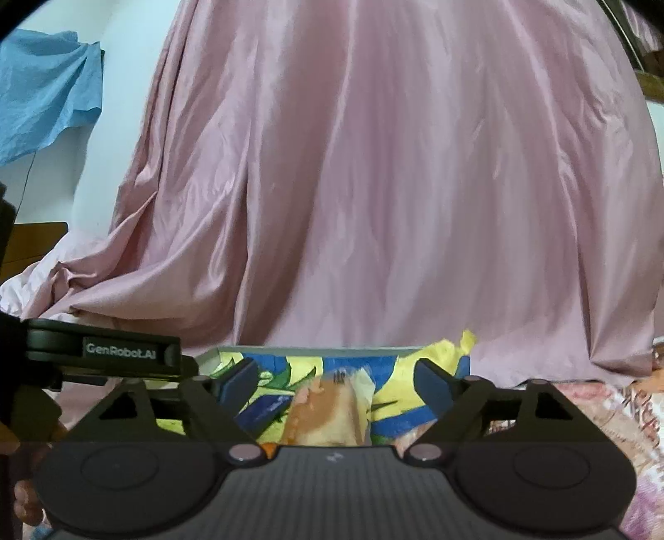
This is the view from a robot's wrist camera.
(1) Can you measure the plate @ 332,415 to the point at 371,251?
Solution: plate not found
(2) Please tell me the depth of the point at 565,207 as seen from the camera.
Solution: approximately 40.9 cm
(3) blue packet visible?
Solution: yes
